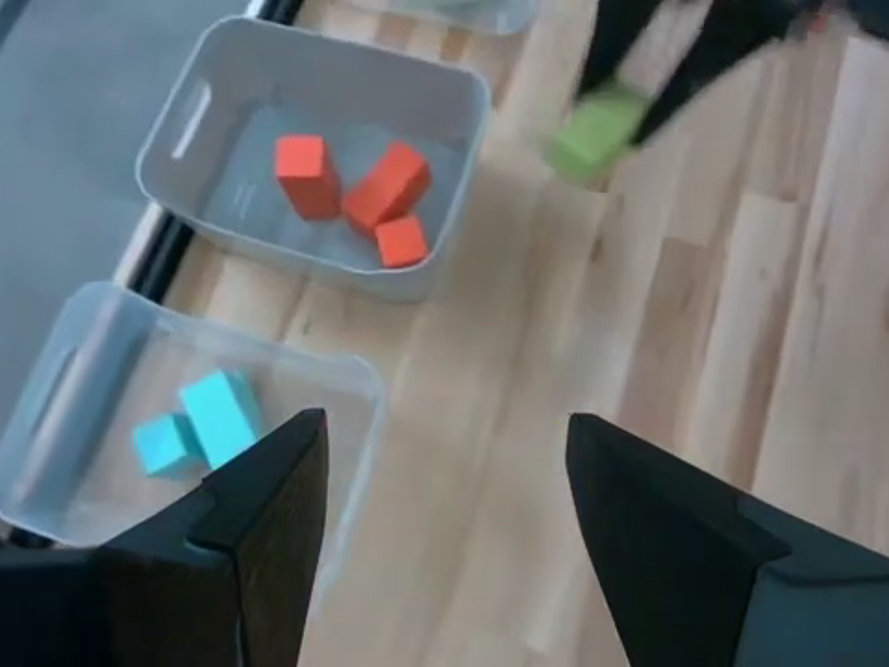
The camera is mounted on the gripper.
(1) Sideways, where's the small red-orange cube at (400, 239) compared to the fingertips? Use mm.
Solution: left 18 millimetres
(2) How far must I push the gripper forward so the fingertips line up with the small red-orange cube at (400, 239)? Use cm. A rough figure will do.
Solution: roughly 29 centimetres
